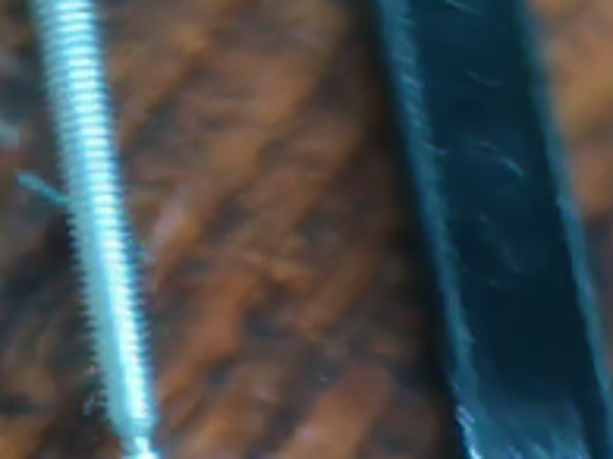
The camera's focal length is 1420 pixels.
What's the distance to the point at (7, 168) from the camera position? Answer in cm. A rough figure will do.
38 centimetres
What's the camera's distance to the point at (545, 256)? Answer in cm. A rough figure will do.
38 centimetres
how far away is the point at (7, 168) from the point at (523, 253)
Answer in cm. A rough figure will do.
14 centimetres
